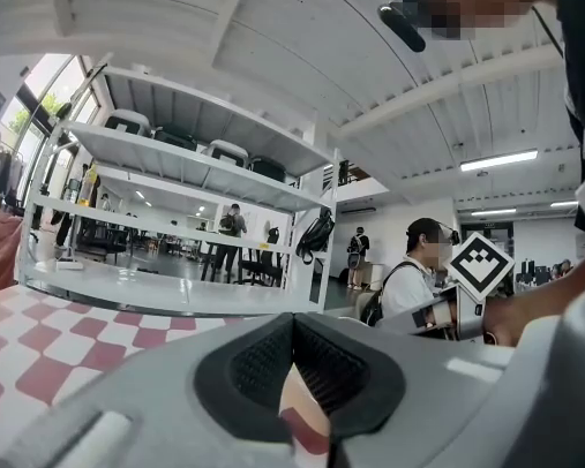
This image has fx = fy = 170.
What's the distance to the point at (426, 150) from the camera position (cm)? ~225.3 cm.
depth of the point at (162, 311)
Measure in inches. ~27.8 in.
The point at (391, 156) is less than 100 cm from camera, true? No.
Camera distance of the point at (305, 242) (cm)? ~127.8 cm.
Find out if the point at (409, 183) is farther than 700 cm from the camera No.
